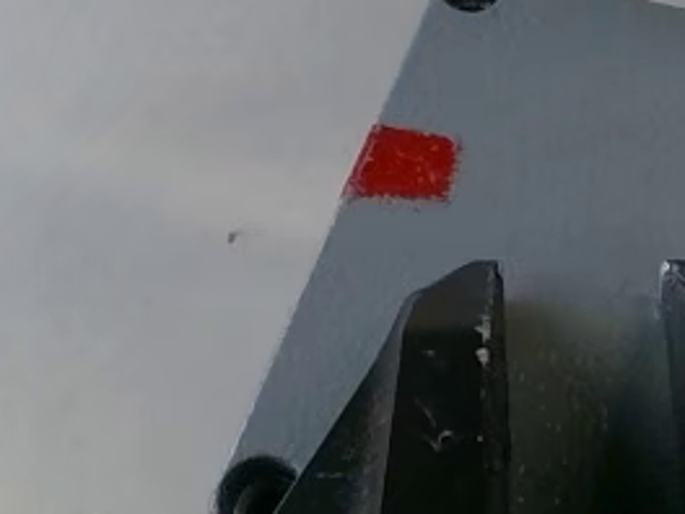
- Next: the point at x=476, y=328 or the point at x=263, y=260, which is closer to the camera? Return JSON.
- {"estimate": "point at x=476, y=328"}
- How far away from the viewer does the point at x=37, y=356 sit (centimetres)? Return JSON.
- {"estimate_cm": 17.0}
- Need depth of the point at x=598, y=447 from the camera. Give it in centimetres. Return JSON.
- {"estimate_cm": 9.4}
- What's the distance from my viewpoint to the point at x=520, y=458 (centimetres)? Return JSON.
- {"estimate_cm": 9.4}
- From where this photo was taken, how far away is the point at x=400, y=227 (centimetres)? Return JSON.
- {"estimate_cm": 10.9}
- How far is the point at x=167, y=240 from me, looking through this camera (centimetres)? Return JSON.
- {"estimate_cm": 17.9}
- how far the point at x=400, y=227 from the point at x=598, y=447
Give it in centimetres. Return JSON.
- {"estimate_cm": 3.1}
